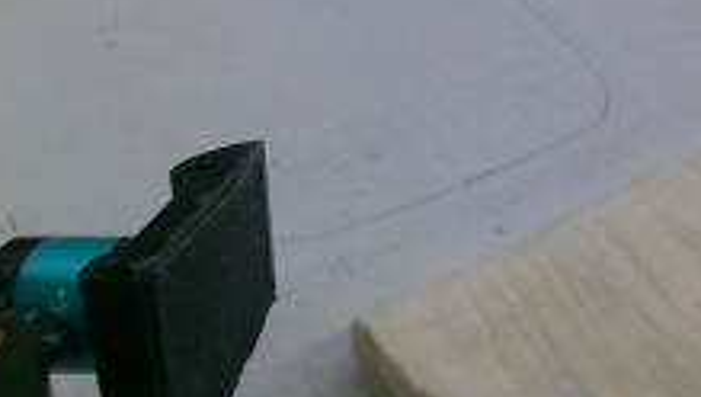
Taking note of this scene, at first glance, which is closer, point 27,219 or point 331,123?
point 27,219

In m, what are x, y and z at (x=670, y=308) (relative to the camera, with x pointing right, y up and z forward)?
(0.075, -0.026, 0.156)

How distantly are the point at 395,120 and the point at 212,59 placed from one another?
0.062m

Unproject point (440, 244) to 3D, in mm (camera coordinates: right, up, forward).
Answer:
(25, -12, 188)

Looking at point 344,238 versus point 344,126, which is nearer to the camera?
point 344,238

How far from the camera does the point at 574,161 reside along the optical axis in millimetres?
211

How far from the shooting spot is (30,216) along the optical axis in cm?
18.5

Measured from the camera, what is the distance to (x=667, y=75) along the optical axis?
24.4 centimetres

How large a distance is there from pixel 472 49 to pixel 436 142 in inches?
1.98

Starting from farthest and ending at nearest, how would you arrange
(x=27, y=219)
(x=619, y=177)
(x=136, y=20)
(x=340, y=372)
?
1. (x=136, y=20)
2. (x=619, y=177)
3. (x=27, y=219)
4. (x=340, y=372)

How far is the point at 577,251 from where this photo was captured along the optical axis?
0.165 metres

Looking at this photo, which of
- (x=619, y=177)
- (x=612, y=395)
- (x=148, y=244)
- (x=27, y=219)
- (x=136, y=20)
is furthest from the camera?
(x=136, y=20)

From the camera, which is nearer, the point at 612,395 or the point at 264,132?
the point at 612,395

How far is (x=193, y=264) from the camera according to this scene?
0.257 ft

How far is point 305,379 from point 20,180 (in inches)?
3.65

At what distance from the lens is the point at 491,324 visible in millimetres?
150

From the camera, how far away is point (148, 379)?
2.81 inches

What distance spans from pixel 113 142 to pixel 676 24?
216mm

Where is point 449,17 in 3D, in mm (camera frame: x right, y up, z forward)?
(37, 68, 254)

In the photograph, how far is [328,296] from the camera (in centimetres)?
17.6

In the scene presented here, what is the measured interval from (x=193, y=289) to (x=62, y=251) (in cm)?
1.8

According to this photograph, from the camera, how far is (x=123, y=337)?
0.232ft

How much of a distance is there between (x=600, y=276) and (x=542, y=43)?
118 mm
